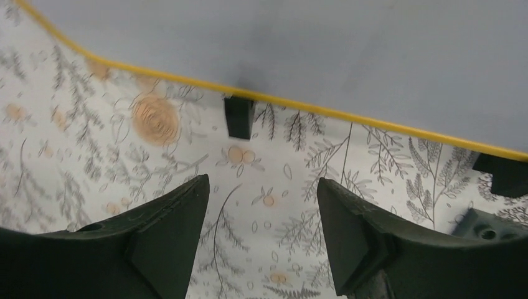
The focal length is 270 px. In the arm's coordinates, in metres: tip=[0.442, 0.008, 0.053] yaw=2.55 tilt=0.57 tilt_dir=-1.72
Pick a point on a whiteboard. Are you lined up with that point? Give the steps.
Whiteboard: at (414, 63)
Where the gripper would land: (277, 159)
Gap right in the image ≈ 0.075 m
Gap up in the image ≈ 0.064 m
Image right, in the arm's axes = (cos(yaw), sin(yaw)) = (cos(2.55), sin(2.55)) = (-0.830, 0.558)
Image up, in the arm's axes = (-sin(yaw), cos(yaw)) = (-0.558, -0.830)
Move = gap right · image right + gap up · image up = 0.075 · (-0.830, 0.558) + 0.064 · (-0.558, -0.830) = (-0.098, -0.011) m
New position = tip + move = (0.442, 0.008) + (-0.098, -0.011) = (0.344, -0.003) m
Distance to move = √((-0.098)² + (-0.011)²) = 0.099 m
Lined up (within 0.02 m)? 0.099 ≥ 0.02, so no
